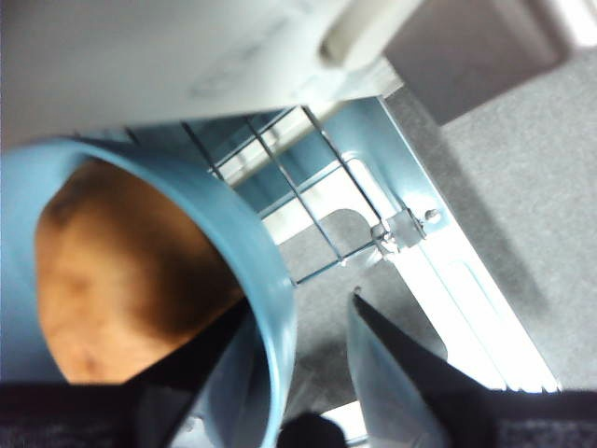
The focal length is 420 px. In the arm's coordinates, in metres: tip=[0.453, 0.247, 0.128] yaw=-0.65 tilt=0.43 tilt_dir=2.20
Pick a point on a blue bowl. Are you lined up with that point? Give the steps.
Blue bowl: at (253, 271)
Spot straight below the gripper: (305, 303)
Offset right in the picture ≈ -0.002 m
Offset up in the picture ≈ 0.021 m
Picture right, in the arm's axes = (cos(yaw), sin(yaw)) = (cos(-0.65), sin(-0.65)) = (0.796, -0.605)
Picture up, in the arm's axes = (-sin(yaw), cos(yaw)) = (0.605, 0.796)
Move = offset right × picture right + offset up × picture up = -0.002 × (0.796, -0.605) + 0.021 × (0.605, 0.796) = (0.011, 0.018) m
Goal = tip + move = (0.453, 0.247) + (0.011, 0.018) = (0.464, 0.265) m
Distance to move = √(0.011² + 0.018²) = 0.021 m
Lined up (within 0.02 m)? 0.021 ≥ 0.02, so no
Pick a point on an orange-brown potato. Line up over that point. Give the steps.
Orange-brown potato: at (122, 271)
Spot straight below the gripper: (305, 303)
Offset right in the picture ≈ -0.039 m
Offset up in the picture ≈ 0.017 m
Picture right, in the arm's axes = (cos(yaw), sin(yaw)) = (cos(-0.65), sin(-0.65)) = (0.796, -0.605)
Picture up, in the arm's axes = (-sin(yaw), cos(yaw)) = (0.605, 0.796)
Move = offset right × picture right + offset up × picture up = -0.039 × (0.796, -0.605) + 0.017 × (0.605, 0.796) = (-0.021, 0.037) m
Goal = tip + move = (0.453, 0.247) + (-0.021, 0.037) = (0.432, 0.284) m
Distance to move = √((-0.021)² + 0.037²) = 0.043 m
Already lined up (within 0.02 m)? 0.043 ≥ 0.02, so no
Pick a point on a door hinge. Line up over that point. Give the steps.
Door hinge: at (401, 229)
Spot straight below the gripper: (305, 303)
Offset right in the picture ≈ 0.017 m
Offset up in the picture ≈ 0.012 m
Picture right, in the arm's axes = (cos(yaw), sin(yaw)) = (cos(-0.65), sin(-0.65)) = (0.796, -0.605)
Picture up, in the arm's axes = (-sin(yaw), cos(yaw)) = (0.605, 0.796)
Move = offset right × picture right + offset up × picture up = 0.017 × (0.796, -0.605) + 0.012 × (0.605, 0.796) = (0.021, -0.001) m
Goal = tip + move = (0.453, 0.247) + (0.021, -0.001) = (0.474, 0.246) m
Distance to move = √(0.021² + (-0.001)²) = 0.021 m
Already lined up (within 0.02 m)? 0.021 ≥ 0.02, so no
